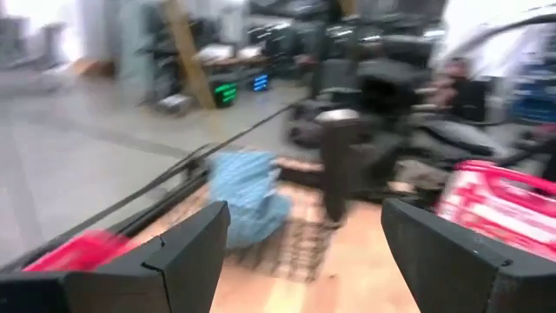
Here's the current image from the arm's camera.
Centering the tool tip on the blue patterned cloth near x=241, y=183 calls for a sideways translation of 7.8 cm to the left.
Depth-wise, along the approach, the blue patterned cloth near x=241, y=183 lies in front of the fingers by 34.7 cm.
